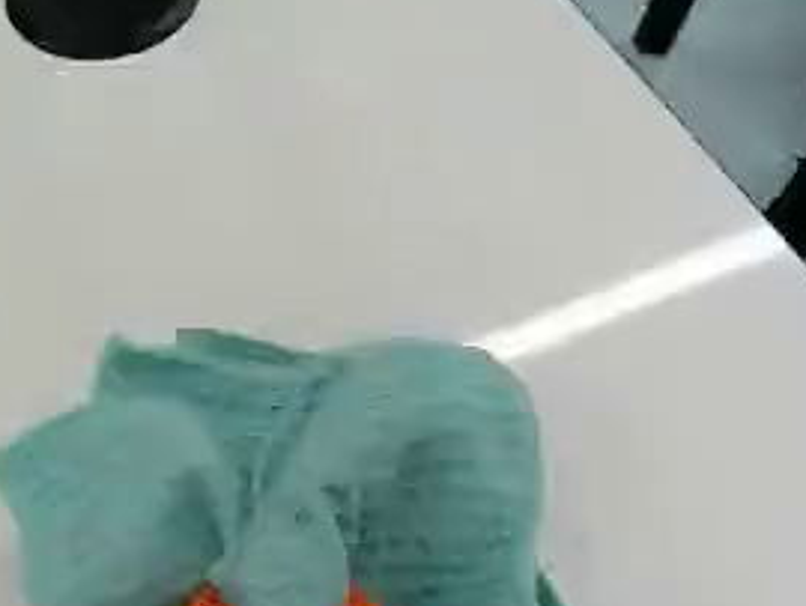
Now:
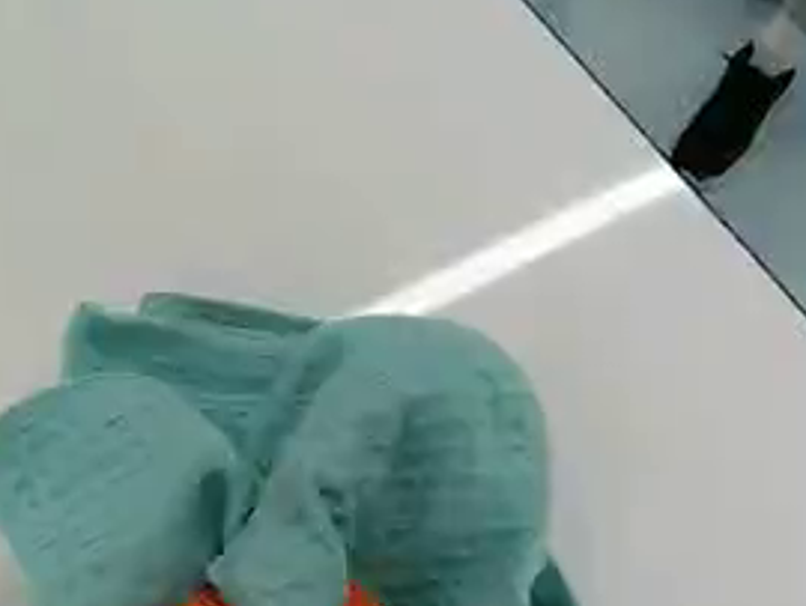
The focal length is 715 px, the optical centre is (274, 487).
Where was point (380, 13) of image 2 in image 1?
[550, 141]
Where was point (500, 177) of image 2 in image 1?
[670, 309]
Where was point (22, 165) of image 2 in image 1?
[205, 263]
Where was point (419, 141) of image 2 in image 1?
[590, 268]
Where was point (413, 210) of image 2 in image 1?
[585, 336]
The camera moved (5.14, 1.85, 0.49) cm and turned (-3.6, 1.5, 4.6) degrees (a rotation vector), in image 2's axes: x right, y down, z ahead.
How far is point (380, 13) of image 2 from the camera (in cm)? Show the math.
In image 1: (550, 141)
Lens distortion: small
Without the rotation = (550, 141) rotated by (3.6, -1.5, -4.6) degrees = (507, 66)
Shift in x = 507 - 380 = 127 px
Pixels from centre = 507 - 274 = 233 px
Depth = (focal length * move right - pixels from centre * move ahead) / shift = (715 * 5.14 - 233 * 0.49) / 127 = (3675.1 - 114.17) / 127 = 3560.93 / 127 = 28.0 cm
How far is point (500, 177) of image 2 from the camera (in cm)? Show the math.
In image 1: (670, 309)
Lens distortion: small
Without the rotation = (670, 309) rotated by (3.6, -1.5, -4.6) degrees = (636, 232)
Shift in x = 636 - 500 = 136 px
Pixels from centre = 636 - 274 = 362 px
Depth = (focal length * move right - pixels from centre * move ahead) / shift = (715 * 5.14 - 362 * 0.49) / 136 = (3675.1 - 177.38) / 136 = 3497.72 / 136 = 25.7 cm
